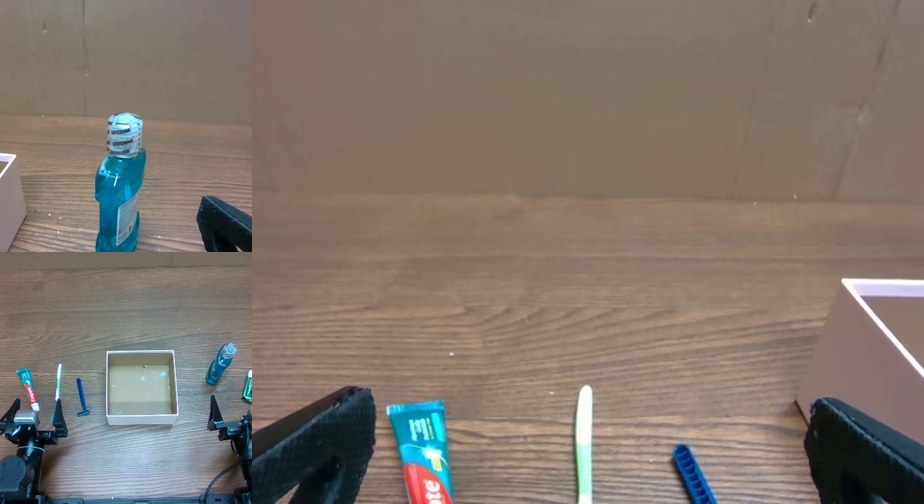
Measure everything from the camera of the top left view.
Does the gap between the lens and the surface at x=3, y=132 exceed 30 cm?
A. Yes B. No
A.

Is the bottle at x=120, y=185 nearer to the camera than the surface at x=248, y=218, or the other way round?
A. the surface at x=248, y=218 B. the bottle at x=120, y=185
A.

